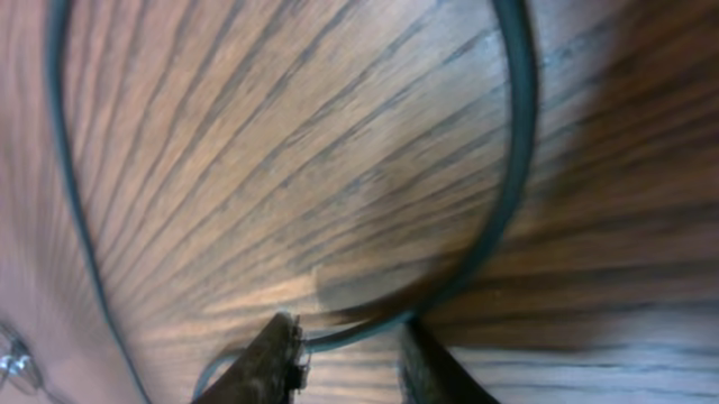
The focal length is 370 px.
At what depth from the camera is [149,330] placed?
20.3cm

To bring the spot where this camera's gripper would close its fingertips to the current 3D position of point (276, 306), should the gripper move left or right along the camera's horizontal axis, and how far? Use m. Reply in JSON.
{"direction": "left", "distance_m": 0.027}

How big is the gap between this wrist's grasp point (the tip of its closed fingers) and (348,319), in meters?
0.01

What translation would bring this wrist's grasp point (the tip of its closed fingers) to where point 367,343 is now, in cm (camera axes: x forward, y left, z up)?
(1.5, -0.4, -0.8)

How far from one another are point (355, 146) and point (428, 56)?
0.02 metres

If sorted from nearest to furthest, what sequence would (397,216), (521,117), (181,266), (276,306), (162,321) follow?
1. (521,117)
2. (397,216)
3. (276,306)
4. (181,266)
5. (162,321)

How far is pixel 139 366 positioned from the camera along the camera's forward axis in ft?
0.81

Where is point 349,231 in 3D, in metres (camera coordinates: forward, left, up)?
(0.092, 0.002, -0.008)

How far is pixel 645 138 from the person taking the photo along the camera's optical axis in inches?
2.10

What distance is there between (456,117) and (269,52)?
4.3 cm

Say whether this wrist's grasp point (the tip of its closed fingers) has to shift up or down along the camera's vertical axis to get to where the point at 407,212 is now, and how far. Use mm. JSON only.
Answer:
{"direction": "up", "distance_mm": 32}

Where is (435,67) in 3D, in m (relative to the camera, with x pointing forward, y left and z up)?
(0.064, -0.014, 0.023)

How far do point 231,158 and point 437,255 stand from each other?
2.41 inches

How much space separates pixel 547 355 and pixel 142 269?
0.17m

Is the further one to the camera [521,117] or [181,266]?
[181,266]

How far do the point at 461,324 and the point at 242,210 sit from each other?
6.9 centimetres

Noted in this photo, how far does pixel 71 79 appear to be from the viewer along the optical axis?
124mm

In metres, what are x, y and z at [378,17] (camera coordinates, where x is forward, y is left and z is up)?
(0.064, -0.004, 0.033)

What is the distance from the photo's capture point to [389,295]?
95 mm

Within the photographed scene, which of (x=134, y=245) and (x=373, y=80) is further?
(x=134, y=245)

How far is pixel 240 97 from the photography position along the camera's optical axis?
89 millimetres

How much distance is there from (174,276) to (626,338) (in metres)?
0.15

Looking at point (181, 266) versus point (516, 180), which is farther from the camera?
point (181, 266)

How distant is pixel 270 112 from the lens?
0.285 feet

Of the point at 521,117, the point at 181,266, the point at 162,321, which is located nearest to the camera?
the point at 521,117

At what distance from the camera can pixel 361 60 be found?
70mm

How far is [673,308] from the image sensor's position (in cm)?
6.2
